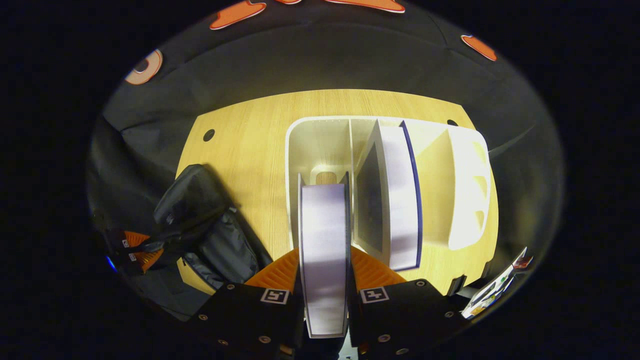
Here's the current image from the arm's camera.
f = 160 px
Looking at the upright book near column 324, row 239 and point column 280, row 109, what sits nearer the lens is the upright book near column 324, row 239.
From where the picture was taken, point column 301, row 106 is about 16.5 in away.
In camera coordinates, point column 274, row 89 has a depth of 16.3 in.
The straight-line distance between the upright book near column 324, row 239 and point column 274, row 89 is 20.3 in.
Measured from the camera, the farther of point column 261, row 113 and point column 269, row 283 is point column 261, row 113.
